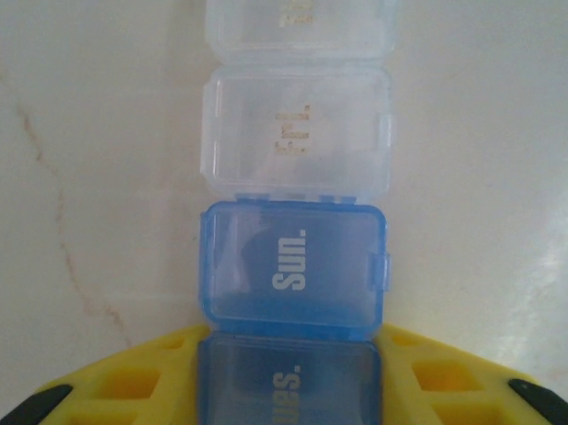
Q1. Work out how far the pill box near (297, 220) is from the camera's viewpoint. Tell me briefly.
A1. It's about 0.076 meters away.

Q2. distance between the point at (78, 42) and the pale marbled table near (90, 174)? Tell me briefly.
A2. I get 0.038 meters.

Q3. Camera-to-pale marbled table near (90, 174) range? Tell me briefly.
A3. Estimated at 0.103 meters.

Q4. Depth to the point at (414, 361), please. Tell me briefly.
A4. The depth is 0.070 meters.

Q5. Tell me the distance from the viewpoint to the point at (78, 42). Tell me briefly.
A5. 0.102 meters.

